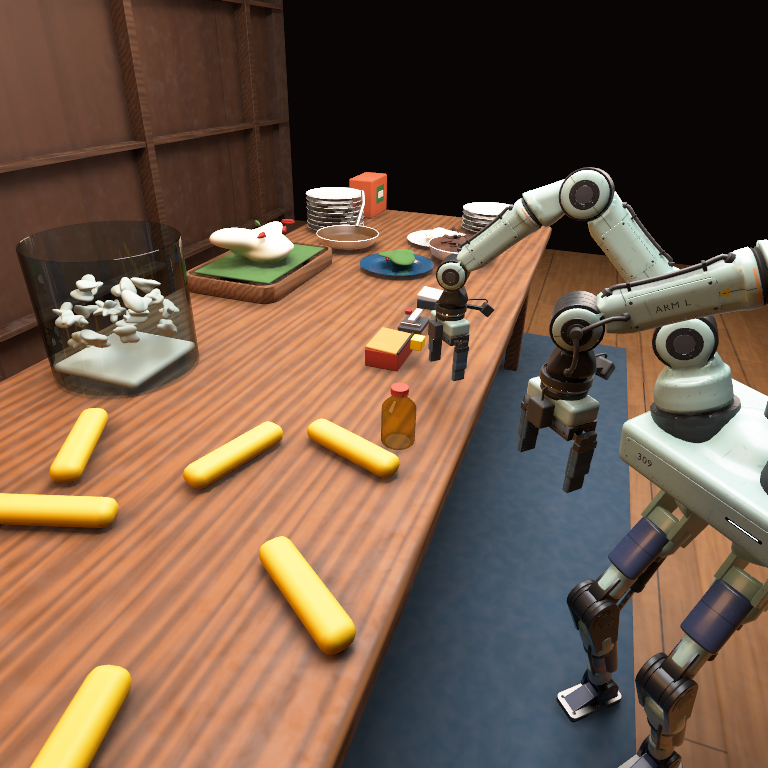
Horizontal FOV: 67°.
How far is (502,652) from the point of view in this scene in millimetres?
1609

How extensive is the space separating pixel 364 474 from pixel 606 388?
2.167 metres

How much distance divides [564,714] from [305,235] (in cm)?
201.0

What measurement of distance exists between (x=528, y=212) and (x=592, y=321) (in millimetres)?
470

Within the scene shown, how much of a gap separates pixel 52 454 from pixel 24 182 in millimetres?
1709

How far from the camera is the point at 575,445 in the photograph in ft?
2.516

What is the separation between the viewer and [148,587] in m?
0.858

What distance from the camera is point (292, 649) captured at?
773mm

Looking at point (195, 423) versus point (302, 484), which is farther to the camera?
point (195, 423)

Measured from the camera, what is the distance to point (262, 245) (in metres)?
1.924

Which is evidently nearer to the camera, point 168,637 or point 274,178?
point 168,637

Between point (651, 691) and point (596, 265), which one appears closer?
point (651, 691)

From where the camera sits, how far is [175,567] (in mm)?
892

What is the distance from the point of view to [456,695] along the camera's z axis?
149.8cm

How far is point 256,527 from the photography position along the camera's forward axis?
971mm

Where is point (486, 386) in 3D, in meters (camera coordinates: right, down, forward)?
(0.252, 0.006, 1.420)

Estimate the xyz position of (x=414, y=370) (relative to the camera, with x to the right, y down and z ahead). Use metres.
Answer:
(0.078, -0.034, 1.470)

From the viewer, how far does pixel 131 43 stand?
258.1cm

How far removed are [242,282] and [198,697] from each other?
4.852 feet

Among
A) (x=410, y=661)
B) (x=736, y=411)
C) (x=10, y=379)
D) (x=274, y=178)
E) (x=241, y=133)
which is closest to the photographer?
(x=736, y=411)

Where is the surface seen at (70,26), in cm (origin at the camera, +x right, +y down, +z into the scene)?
(-129.3, -147.5, 238.2)

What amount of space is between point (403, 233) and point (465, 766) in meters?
2.018

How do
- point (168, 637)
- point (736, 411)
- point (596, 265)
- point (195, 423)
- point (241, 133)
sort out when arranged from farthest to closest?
point (596, 265) → point (241, 133) → point (195, 423) → point (736, 411) → point (168, 637)
